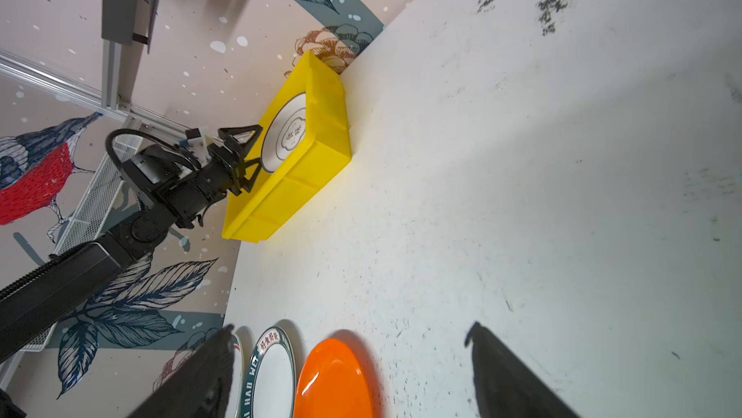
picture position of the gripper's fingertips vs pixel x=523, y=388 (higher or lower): Higher
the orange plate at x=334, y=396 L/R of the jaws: Left
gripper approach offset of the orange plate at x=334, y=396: 5.2 inches
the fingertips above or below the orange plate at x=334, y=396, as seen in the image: Above
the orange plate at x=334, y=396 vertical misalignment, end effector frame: Down 11.3 inches
